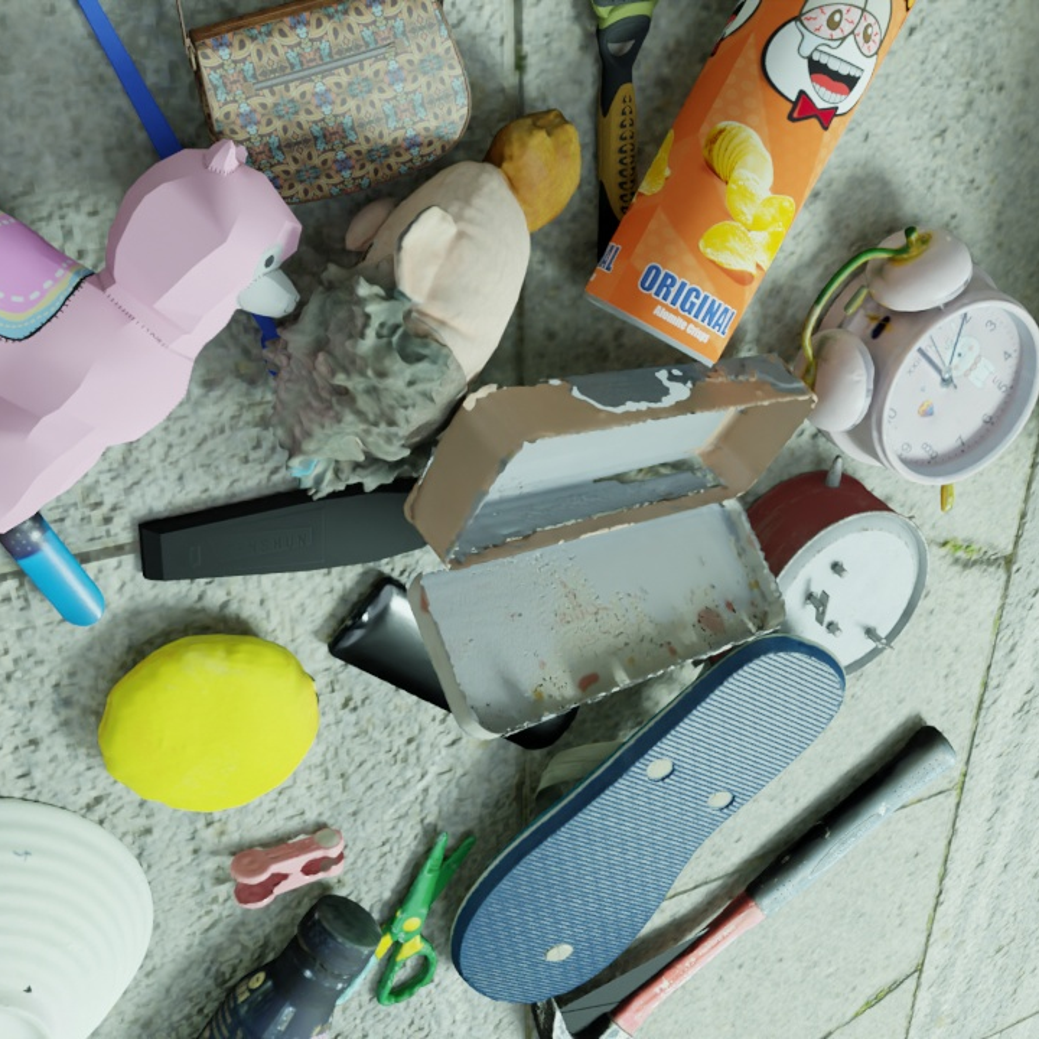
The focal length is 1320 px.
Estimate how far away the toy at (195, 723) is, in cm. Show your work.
Opposite edges: (97, 727), (318, 727)
Actual size ≈ 9.7 cm
Size in the image = 318 - 97 = 221 px
Depth = focal length × actual size / size in the image = 1320 × 9.7 / 221 = 57.9 cm
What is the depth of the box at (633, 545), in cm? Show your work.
Opposite edges: (409, 592), (782, 594)
Actual size ≈ 16.0 cm
Size in the image = √((782 - 409)² + (594 - 592)²) = 373 px
Depth = focal length × actual size / size in the image = 1320 × 16.0 / 373 = 56.6 cm
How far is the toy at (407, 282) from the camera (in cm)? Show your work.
Opposite edges: (549, 110), (303, 488)
Actual size ≈ 17.1 cm
Size in the image = √((549 - 303)² + (488 - 110)²) = 451 px
Depth = focal length × actual size / size in the image = 1320 × 17.1 / 451 = 50.0 cm
